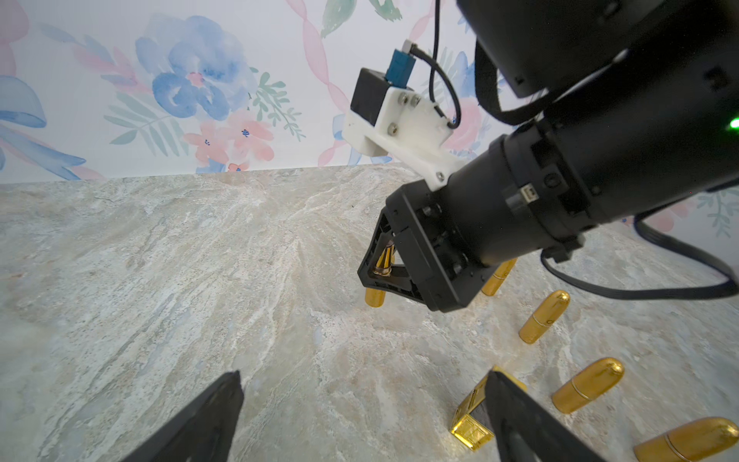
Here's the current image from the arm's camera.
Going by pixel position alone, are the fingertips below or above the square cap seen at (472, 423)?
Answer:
above
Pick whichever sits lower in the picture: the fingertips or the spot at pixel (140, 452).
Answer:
the spot at pixel (140, 452)
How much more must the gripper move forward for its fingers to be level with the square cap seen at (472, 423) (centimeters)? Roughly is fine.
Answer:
5 cm
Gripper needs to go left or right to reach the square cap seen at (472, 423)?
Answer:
right
